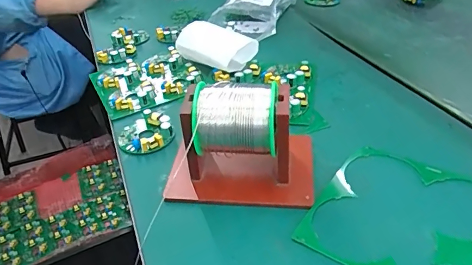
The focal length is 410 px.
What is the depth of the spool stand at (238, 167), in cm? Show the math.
Edge pixels: (163, 190), (314, 190)
True size ≈ 14.2 cm
Size in pixels = 314 - 163 = 151 px
Distance from the camera = focal length * true size / size in pixels = 410 * 14.2 / 151 = 38.6 cm
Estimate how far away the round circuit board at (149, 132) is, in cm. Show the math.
Edge pixels: (118, 136), (174, 135)
True size ≈ 6.5 cm
Size in pixels = sqrt((174 - 118)^2 + (136 - 135)^2) = 56 px
Distance from the camera = focal length * true size / size in pixels = 410 * 6.5 / 56 = 47.6 cm
